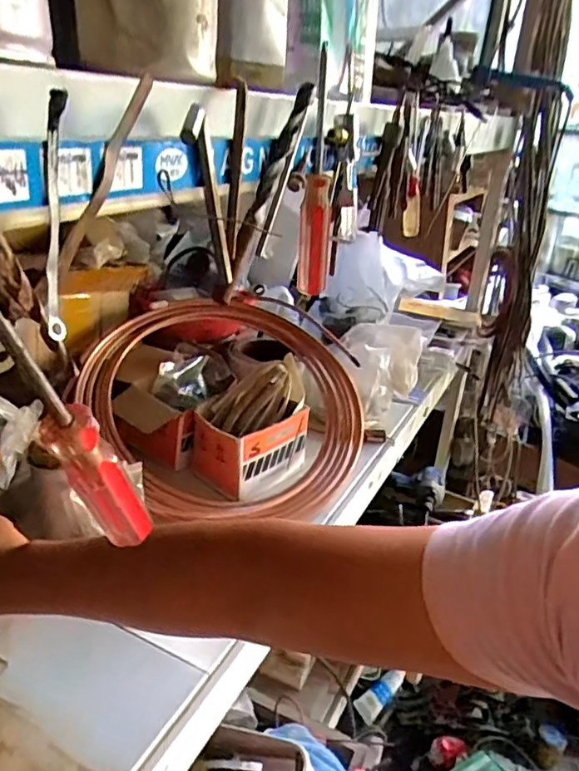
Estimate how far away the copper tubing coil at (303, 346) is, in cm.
73.7
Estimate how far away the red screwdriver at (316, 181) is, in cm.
36.6
